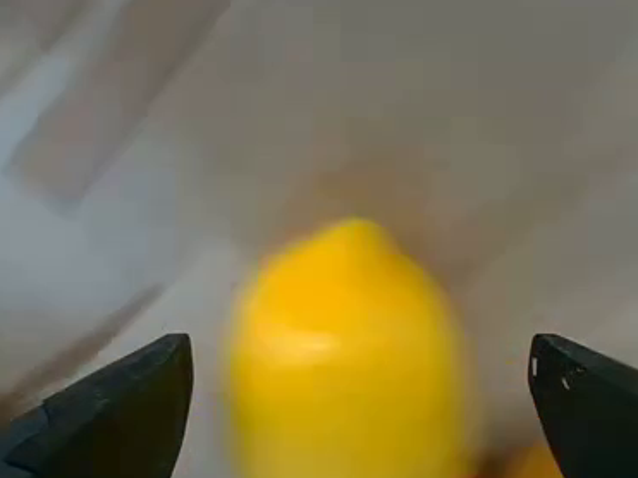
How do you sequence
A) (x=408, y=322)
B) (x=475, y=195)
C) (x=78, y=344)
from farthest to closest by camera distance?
(x=78, y=344) → (x=475, y=195) → (x=408, y=322)

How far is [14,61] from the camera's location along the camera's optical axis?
11.0 cm

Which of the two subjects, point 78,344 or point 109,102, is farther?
point 78,344

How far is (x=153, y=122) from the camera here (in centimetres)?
11.4

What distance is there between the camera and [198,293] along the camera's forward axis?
5.30 inches

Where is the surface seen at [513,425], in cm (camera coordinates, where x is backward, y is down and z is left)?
(-14.8, 5.0, -5.3)

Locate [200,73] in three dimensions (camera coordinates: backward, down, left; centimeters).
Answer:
(-10.9, -3.2, 2.3)

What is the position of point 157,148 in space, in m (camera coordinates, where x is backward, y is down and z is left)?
(-0.117, -0.019, 0.034)

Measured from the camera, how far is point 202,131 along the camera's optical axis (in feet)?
0.376

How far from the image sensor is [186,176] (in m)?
0.119

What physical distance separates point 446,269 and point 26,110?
0.095m

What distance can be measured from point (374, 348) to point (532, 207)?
0.050 metres

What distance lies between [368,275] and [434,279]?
0.109 ft

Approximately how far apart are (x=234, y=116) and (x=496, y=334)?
0.080 m

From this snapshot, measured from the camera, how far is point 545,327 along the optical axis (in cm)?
13.2

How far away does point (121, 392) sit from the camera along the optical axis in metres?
0.077

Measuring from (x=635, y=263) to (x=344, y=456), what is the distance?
7.7 cm

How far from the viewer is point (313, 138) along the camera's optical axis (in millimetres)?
114

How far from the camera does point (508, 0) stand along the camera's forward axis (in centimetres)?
9.9

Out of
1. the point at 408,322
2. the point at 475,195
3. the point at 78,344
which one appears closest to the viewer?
the point at 408,322

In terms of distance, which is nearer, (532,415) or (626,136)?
(626,136)

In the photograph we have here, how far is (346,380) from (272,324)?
1.6cm
